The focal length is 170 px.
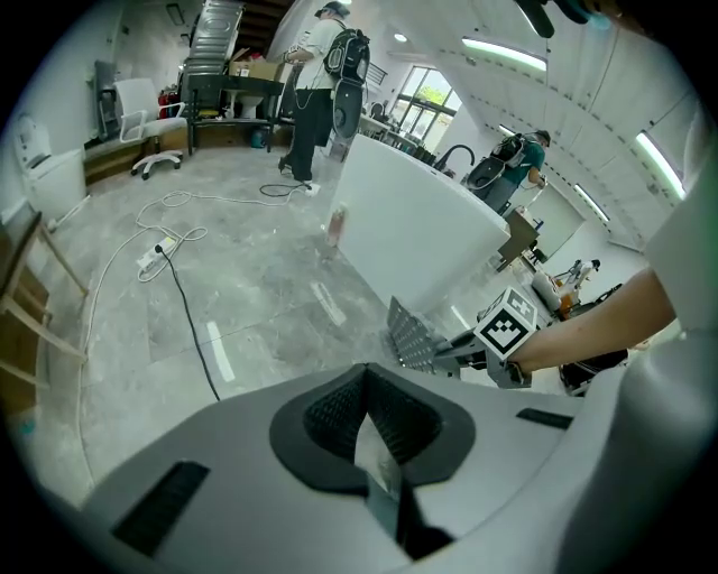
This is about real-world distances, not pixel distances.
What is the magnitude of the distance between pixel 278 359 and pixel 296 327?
133 mm

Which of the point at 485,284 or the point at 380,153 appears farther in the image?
the point at 485,284

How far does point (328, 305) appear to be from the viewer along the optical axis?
712mm

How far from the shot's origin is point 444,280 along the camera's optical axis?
23.34 inches

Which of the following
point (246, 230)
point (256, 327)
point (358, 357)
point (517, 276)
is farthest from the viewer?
point (517, 276)

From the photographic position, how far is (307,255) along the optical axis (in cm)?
84.3

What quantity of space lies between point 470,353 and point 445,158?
4.726 feet

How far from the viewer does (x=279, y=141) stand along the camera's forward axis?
1.86 meters

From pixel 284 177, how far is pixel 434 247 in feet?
4.83

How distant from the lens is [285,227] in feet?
2.97

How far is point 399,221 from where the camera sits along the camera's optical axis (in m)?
0.63

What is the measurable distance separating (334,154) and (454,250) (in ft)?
9.92

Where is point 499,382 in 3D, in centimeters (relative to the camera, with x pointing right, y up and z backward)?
(23.6, -17.0, -22.1)

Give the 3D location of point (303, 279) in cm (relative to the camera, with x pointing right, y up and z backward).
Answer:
(-27.2, 2.4, -74.0)

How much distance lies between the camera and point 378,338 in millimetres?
710

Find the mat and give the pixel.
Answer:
(412, 335)

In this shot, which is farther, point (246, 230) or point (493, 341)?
point (246, 230)

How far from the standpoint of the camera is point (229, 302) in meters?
0.54
